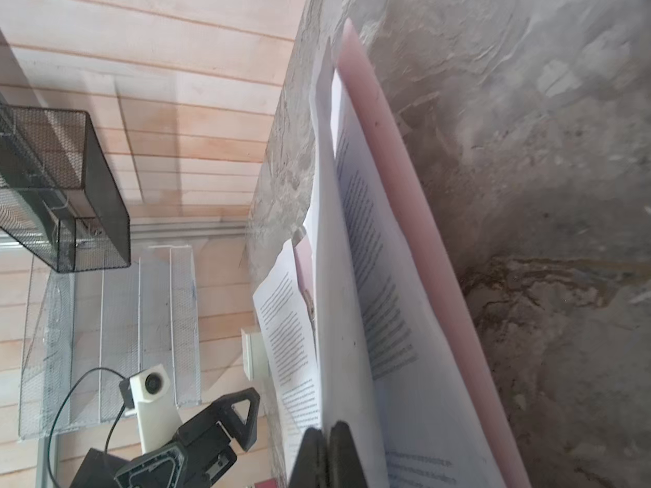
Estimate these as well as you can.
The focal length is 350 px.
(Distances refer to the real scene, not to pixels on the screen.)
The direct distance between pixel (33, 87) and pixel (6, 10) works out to 11 centimetres.
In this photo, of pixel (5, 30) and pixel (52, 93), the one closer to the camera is pixel (5, 30).
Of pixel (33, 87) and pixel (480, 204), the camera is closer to pixel (480, 204).
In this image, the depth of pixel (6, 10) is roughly 38 centimetres.
